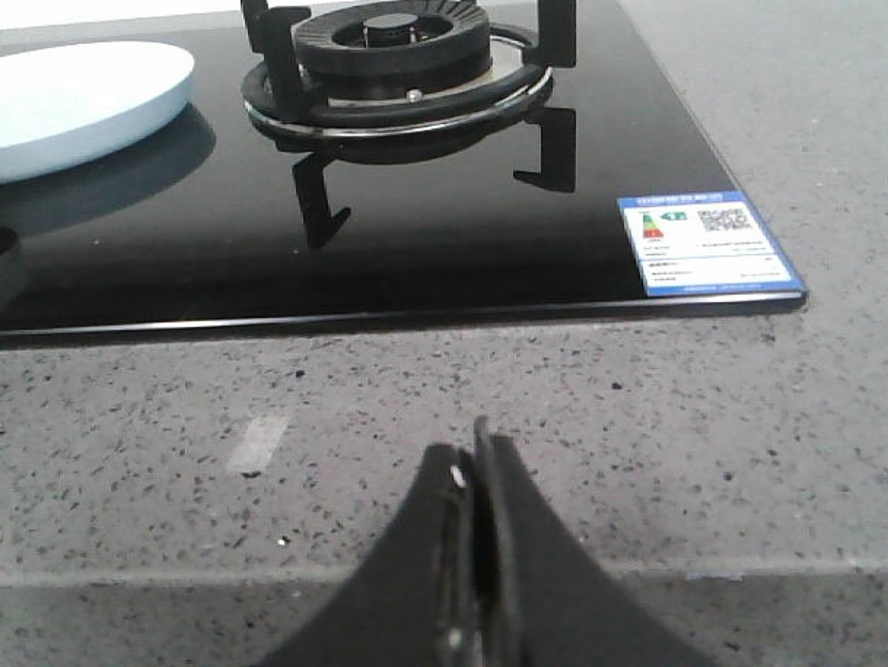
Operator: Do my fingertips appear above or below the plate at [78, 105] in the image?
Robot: Below
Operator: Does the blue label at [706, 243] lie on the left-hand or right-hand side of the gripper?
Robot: right
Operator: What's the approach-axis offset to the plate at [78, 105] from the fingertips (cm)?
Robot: 33.3
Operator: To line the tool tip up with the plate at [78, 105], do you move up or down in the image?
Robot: up
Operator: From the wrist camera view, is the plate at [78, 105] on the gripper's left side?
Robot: Yes
